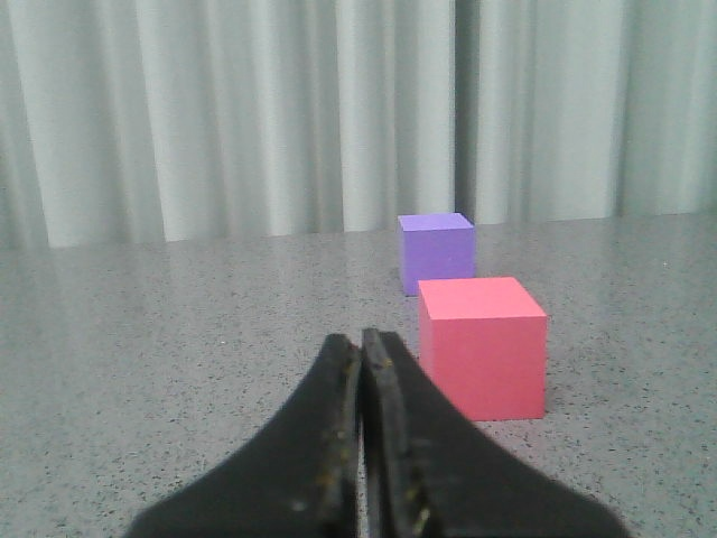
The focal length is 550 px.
1. Tell me the distance from the camera to the spot at pixel [86, 229].
It's about 71.8 centimetres away.
2. does the camera sit more than 100 centimetres from the spot at pixel [280, 72]
no
3. Is the separation between the spot at pixel [657, 56] and the camera under 29 centimetres?
no
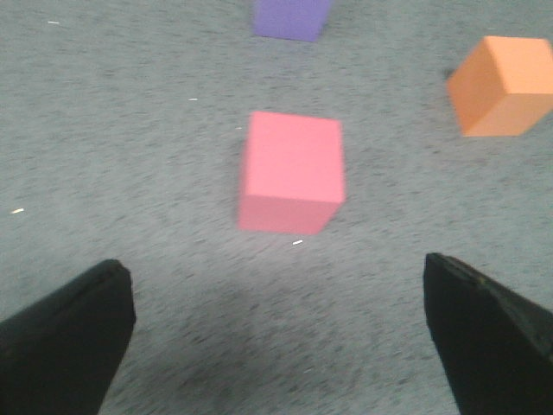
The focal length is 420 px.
4. Tell me the distance from the camera to the spot at pixel [458, 271].
It's about 9.1 centimetres away.
5. does the camera sit more than 20 centimetres from the spot at pixel [213, 84]
yes
6. Is the separation between the spot at pixel [230, 272] and the camera under 20 centimetres?
no
